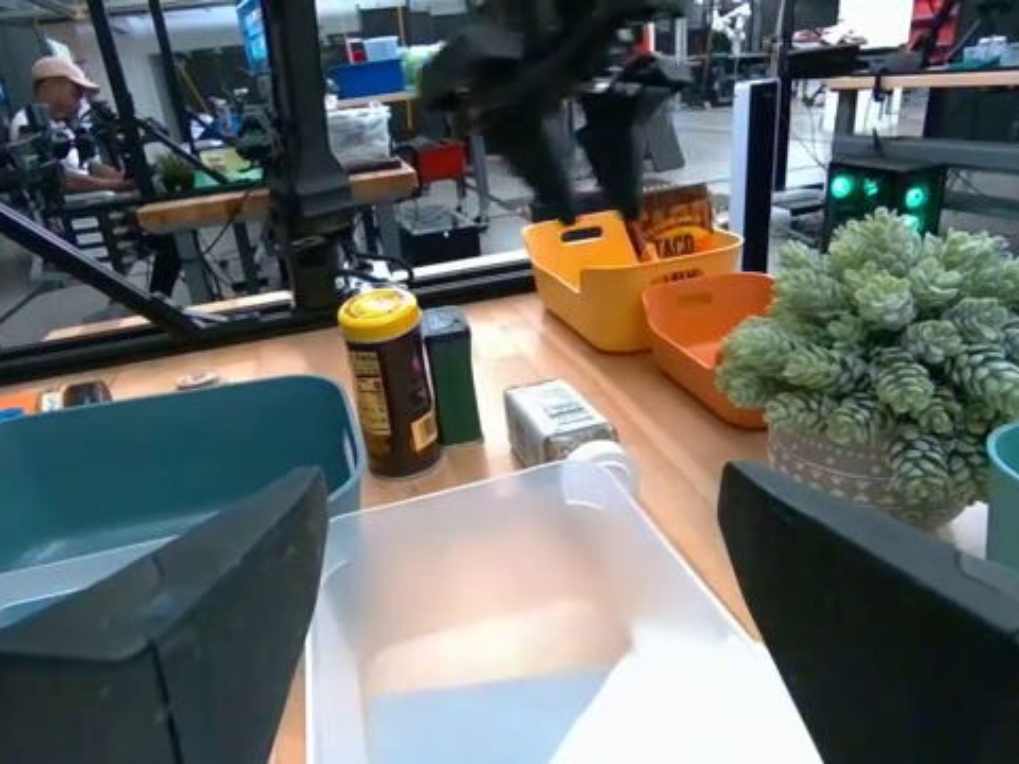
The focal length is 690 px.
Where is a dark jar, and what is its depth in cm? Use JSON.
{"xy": [383, 380], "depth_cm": 41.3}
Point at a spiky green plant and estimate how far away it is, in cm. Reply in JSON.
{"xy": [901, 363], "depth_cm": 27.6}
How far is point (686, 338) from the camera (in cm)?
56.4
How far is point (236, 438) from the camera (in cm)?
40.5
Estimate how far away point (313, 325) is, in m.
0.768
